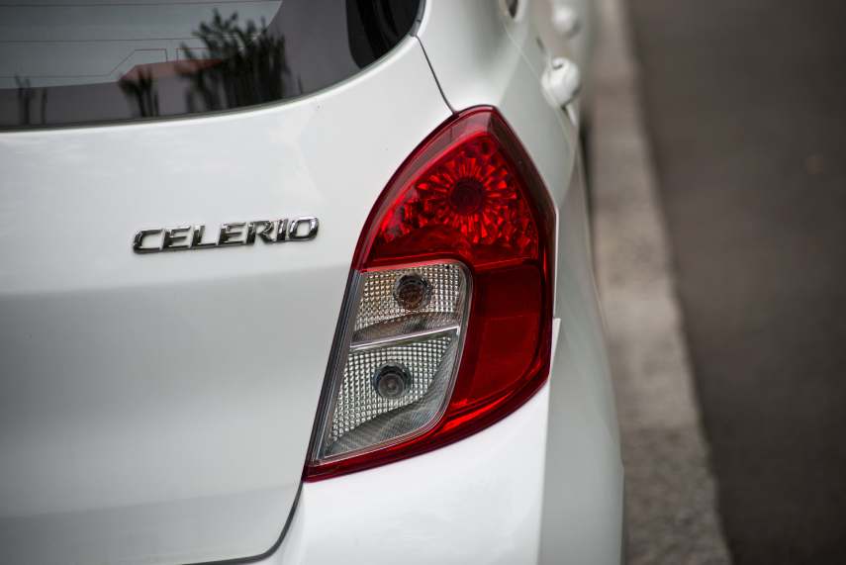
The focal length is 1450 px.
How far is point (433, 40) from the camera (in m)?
1.408
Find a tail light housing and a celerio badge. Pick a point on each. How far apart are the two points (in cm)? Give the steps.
Tail light housing: at (440, 303), depth: about 141.9 cm
Celerio badge: at (226, 234), depth: about 134.4 cm
Difference in the image plane: about 21.0 cm
Depth difference = 141.9 - 134.4 = 7.5 cm
Distance = sqrt(difference in the image plane^2 + depth difference^2) = sqrt(21.0^2 + 7.5^2) = 22.3 cm
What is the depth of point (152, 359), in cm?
136.9
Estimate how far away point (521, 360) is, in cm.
144.8
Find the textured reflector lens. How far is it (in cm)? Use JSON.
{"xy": [398, 357], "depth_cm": 141.8}
